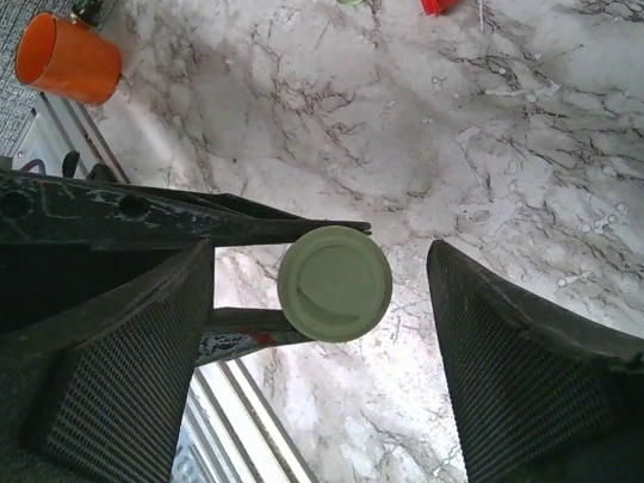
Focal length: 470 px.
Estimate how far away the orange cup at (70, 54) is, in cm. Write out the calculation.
Physical span ≈ 8.5 cm
Edge pixels: (58, 94), (81, 24)
Span in the image = √((81 - 58)² + (94 - 24)²) = 74 px
Depth = focal length · physical span / span in the image = 470 · 8.5 / 74 = 54.0 cm
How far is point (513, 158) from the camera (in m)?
0.308
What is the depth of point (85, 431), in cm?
7.0
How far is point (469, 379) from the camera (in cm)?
10.5
